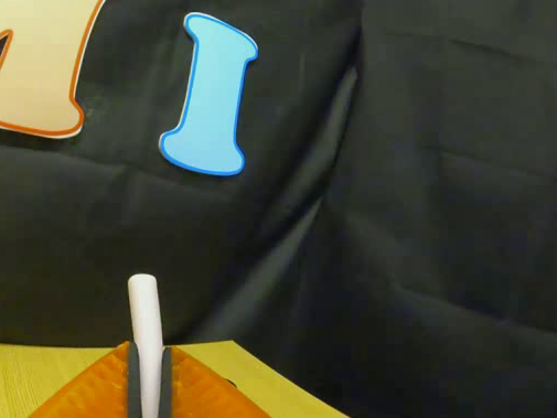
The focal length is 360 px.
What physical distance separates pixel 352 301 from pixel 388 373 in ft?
0.80

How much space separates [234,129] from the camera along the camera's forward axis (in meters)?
0.55

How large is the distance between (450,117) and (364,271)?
1.527 ft

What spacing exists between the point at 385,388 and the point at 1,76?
40.97 inches

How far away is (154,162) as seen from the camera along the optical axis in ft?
1.51

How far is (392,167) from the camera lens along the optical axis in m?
0.82

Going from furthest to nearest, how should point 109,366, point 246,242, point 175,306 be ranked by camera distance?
point 246,242 > point 175,306 > point 109,366

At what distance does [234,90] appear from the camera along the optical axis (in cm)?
54.2

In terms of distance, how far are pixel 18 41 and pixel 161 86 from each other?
0.21 metres

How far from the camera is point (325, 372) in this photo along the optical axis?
818 millimetres

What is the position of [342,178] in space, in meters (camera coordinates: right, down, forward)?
(0.159, -0.082, 0.852)

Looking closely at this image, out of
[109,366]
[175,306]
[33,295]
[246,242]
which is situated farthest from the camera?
[246,242]

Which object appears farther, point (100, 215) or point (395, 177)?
point (395, 177)

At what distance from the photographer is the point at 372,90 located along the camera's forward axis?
850mm

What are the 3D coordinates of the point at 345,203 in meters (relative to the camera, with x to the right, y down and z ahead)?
(0.164, -0.014, 0.840)

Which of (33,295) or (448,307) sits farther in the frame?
(448,307)

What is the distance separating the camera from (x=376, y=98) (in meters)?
0.84

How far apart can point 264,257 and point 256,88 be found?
1.217 ft

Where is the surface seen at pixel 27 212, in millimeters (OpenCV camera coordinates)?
(-295, 7, 342)

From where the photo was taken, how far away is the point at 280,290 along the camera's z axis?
770 millimetres

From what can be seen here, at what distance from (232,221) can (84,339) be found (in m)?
0.32

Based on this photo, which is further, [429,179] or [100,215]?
[429,179]

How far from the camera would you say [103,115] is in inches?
15.52
